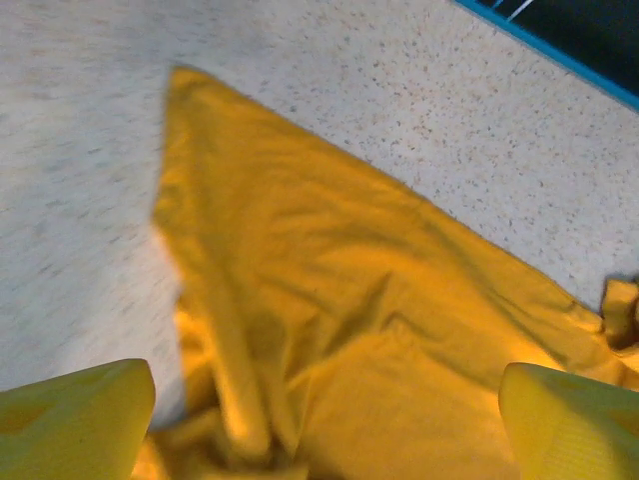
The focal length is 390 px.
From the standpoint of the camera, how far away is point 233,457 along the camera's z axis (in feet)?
0.733

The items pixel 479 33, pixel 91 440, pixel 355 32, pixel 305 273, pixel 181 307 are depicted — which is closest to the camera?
pixel 91 440

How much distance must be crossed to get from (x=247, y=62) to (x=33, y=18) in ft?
0.425

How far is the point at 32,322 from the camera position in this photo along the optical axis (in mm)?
227

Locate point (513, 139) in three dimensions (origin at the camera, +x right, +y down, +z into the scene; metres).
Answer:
(0.158, -0.081, 0.314)

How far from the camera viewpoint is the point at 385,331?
0.901 ft

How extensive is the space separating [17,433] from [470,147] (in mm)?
312

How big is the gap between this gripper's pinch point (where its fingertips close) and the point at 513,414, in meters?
0.043

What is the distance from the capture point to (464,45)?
12.14 inches

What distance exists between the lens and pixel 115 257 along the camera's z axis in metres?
0.239

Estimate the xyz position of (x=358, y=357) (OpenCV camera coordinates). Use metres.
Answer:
(0.027, 0.081, 0.268)

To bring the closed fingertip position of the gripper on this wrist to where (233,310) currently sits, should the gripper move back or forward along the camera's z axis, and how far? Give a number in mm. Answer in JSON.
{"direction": "forward", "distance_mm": 152}

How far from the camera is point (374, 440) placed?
0.269 m

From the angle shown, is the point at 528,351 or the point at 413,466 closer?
the point at 413,466

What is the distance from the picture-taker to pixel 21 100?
9.12 inches

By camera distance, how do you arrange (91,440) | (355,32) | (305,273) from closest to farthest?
1. (91,440)
2. (305,273)
3. (355,32)

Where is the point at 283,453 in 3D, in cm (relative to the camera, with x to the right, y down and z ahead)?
(-2.2, 13.0, 23.4)

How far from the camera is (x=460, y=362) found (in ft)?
0.941

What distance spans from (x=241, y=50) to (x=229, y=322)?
0.182 meters

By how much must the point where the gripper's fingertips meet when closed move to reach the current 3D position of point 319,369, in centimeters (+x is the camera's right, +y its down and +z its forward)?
(-0.1, 5.3, 16.7)

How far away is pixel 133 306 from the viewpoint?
9.45 inches

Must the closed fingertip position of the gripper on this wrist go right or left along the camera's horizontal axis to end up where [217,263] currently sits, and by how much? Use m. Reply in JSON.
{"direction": "left", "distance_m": 0.067}

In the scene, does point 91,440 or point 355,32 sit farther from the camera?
point 355,32

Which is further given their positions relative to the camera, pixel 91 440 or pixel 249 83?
pixel 249 83

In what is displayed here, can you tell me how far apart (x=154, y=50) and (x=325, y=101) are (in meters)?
0.118

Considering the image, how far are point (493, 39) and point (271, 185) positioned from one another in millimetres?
223

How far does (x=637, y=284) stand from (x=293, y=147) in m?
0.316
